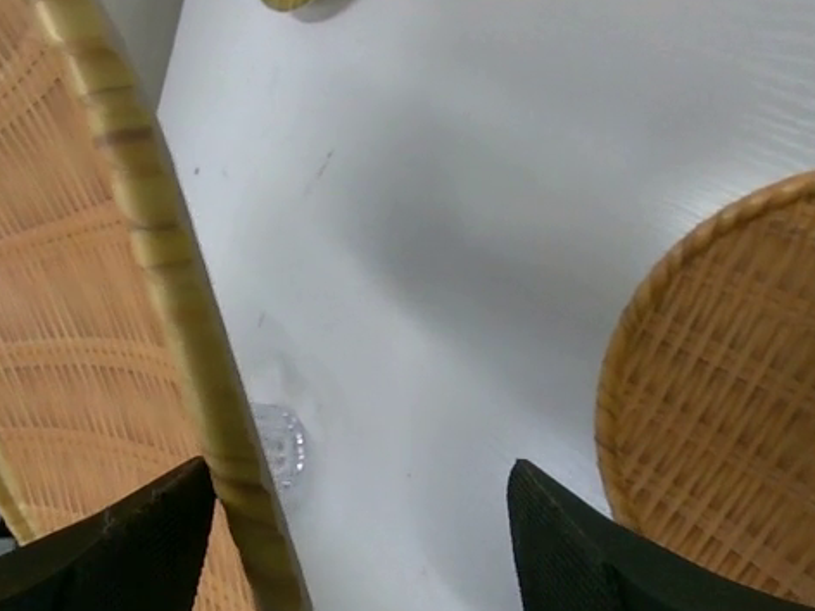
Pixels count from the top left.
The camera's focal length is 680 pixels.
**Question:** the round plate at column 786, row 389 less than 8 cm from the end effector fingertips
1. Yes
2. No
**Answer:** 2

